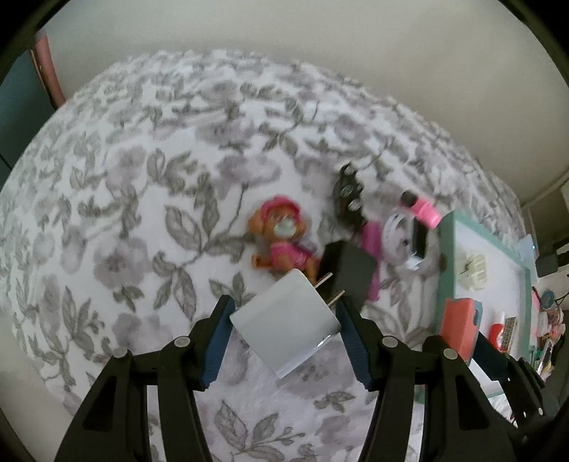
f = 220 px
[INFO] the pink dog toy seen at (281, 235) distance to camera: 172 mm
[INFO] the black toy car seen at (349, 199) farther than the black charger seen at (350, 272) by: 31 mm
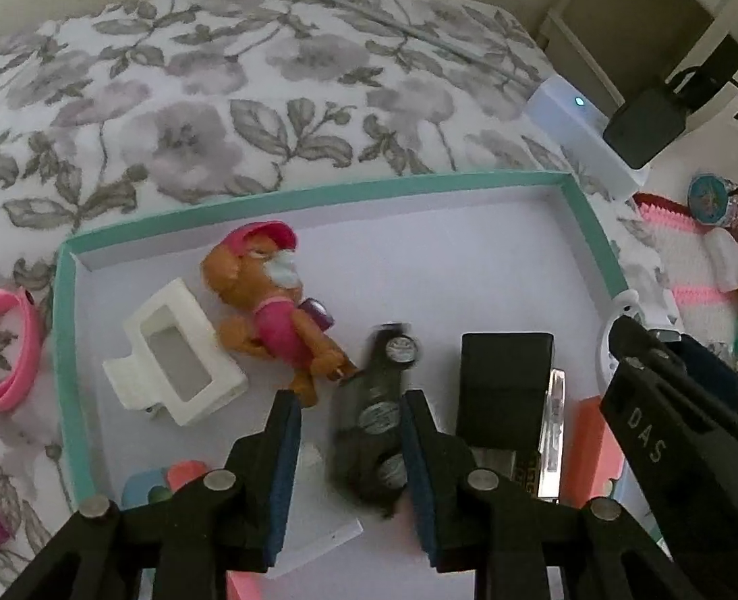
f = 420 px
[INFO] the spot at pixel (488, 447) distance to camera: 171 mm
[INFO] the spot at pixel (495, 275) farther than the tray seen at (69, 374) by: 91 mm
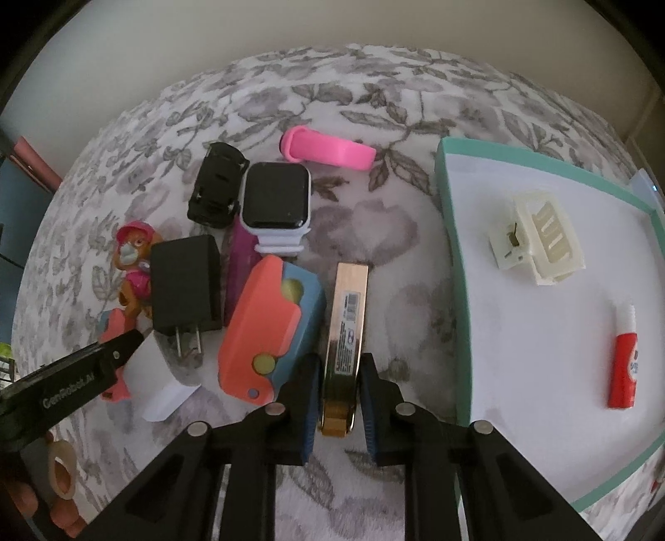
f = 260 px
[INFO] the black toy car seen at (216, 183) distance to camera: 149 mm
